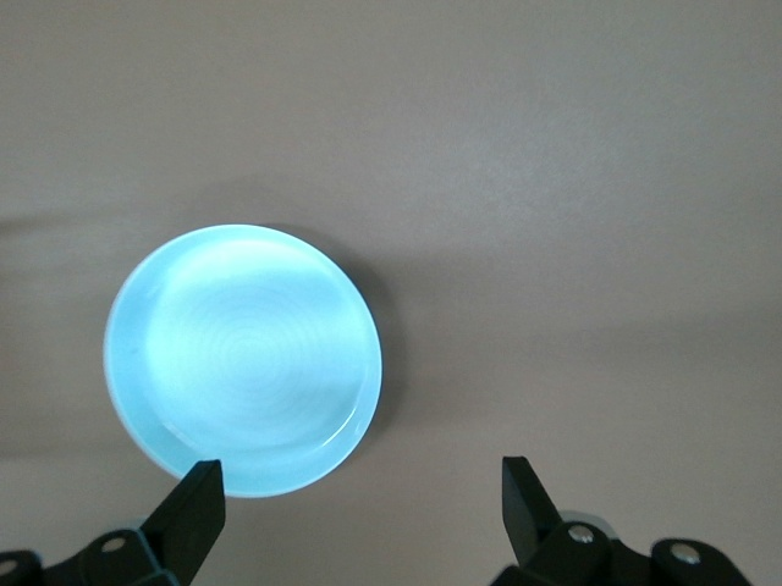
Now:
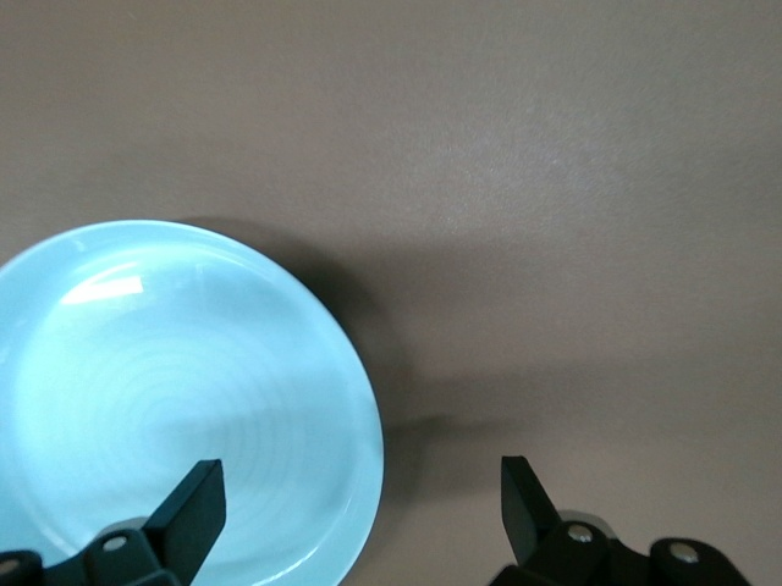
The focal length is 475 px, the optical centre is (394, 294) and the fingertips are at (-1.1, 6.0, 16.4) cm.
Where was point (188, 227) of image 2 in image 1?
[272, 231]
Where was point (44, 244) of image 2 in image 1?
[177, 239]
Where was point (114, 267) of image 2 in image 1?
[219, 254]
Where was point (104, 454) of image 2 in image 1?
[203, 374]
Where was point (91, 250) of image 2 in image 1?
[206, 243]
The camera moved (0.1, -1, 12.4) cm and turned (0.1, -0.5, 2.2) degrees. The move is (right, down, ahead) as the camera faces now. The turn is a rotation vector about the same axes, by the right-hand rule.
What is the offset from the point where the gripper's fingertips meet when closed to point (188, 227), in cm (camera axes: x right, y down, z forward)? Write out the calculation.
Same point in image 1: (272, 231)
Lens distortion: small
Corrected for the turn = (272, 231) rotated by (-0.1, 0.5, -2.2) degrees = (274, 237)
Shift in x = 274 − 188 = 86 px
Pixels from centre = 274 − 394 = -120 px
Depth = (focal length × move right − pixels from centre × move ahead) ÷ shift = (475 × 0.1 − (-120) × 12.4) ÷ 86 = (47.5 − (-1488)) ÷ 86 = 1535.5 ÷ 86 = 17.9 cm
Right of the camera = (x − centre x) × depth ÷ focal length = (188 − 394) × 17.9 ÷ 475 = -7.8 cm
Down from the camera = (y − centre y) × depth ÷ focal length = (227 − 294) × 17.9 ÷ 475 = -2.5 cm
From the fingertips = (right, down, depth) − fingertips = (-7.8, -2.5, 17.9) − (-1.1, 6.0, 16.4) = (-6.7, -8.5, 1.5) cm
Between the fingers? no
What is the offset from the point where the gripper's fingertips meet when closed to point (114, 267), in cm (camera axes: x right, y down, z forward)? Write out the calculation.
Same point in image 1: (219, 254)
Lens distortion: small
Corrected for the turn = (219, 254) rotated by (-0.1, 0.5, -2.2) degrees = (222, 262)
Shift in x = 222 − 114 = 108 px
Pixels from centre = 222 − 394 = -172 px
Depth = (focal length × move right − pixels from centre × move ahead) ÷ shift = (475 × 0.1 − (-172) × 12.4) ÷ 108 = (47.5 − (-2132.8)) ÷ 108 = 2180.3 ÷ 108 = 20.2 cm
Right of the camera = (x − centre x) × depth ÷ focal length = (114 − 394) × 20.2 ÷ 475 = -11.9 cm
Down from the camera = (y − centre y) × depth ÷ focal length = (267 − 294) × 20.2 ÷ 475 = -1.1 cm
From the fingertips = (right, down, depth) − fingertips = (-11.9, -1.1, 20.2) − (-1.1, 6.0, 16.4) = (-10.8, -7.1, 3.8) cm
Between the fingers? no
